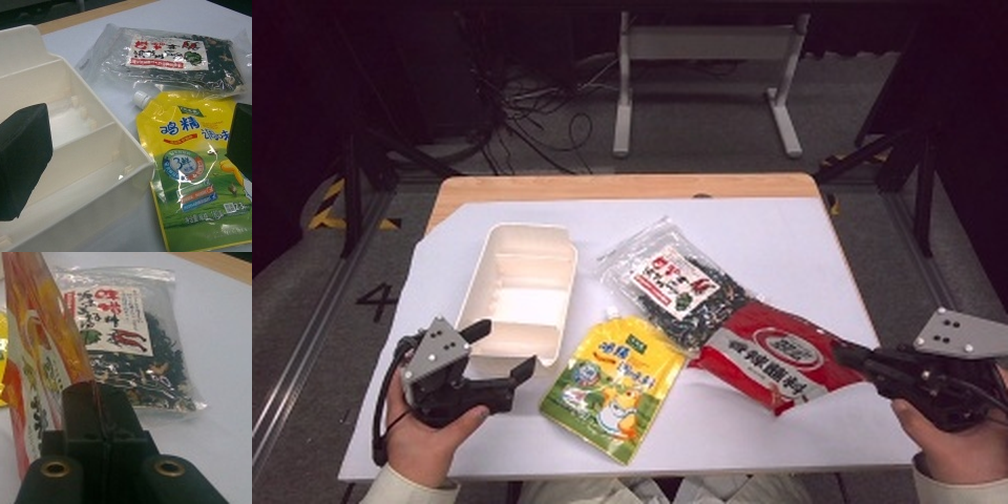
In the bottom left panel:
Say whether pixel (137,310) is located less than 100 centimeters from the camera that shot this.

Yes

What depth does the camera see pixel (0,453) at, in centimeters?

About 29.7 centimeters from the camera.

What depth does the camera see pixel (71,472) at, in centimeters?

About 6.8 centimeters.

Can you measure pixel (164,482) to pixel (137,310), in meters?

They're about 0.360 meters apart.

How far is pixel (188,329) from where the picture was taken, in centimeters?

About 44.2 centimeters from the camera.

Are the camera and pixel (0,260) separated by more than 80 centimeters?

No

